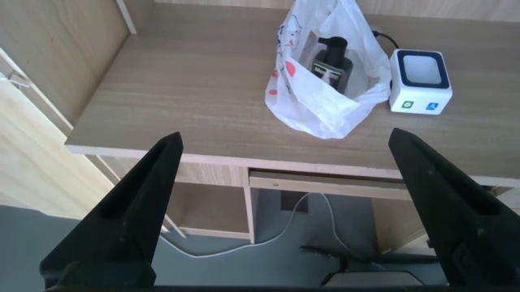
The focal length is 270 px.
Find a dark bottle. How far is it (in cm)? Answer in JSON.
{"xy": [331, 68], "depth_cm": 42.6}
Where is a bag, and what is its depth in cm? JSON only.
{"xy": [317, 110], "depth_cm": 42.2}
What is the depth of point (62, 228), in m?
1.080
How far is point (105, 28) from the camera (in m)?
0.546
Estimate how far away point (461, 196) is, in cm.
8.8
